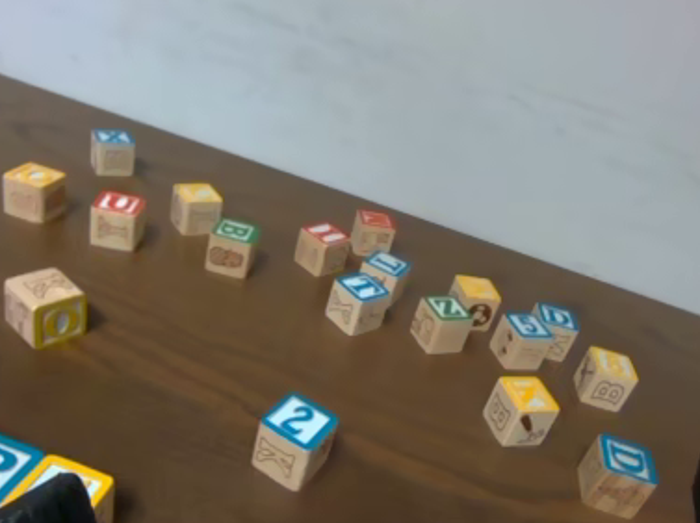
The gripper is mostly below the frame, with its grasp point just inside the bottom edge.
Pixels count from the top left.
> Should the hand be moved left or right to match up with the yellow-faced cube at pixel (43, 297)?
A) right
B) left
B) left
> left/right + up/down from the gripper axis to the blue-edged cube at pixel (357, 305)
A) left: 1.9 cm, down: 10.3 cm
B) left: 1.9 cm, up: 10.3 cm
A) left: 1.9 cm, down: 10.3 cm
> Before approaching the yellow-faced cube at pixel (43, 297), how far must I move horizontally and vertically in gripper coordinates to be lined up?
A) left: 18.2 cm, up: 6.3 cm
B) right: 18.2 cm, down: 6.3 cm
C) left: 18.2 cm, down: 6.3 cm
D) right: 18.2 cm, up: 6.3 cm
C) left: 18.2 cm, down: 6.3 cm
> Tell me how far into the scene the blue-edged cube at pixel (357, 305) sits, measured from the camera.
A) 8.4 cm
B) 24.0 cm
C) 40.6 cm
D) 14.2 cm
C) 40.6 cm
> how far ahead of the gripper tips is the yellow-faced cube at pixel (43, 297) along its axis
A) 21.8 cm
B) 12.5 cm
A) 21.8 cm
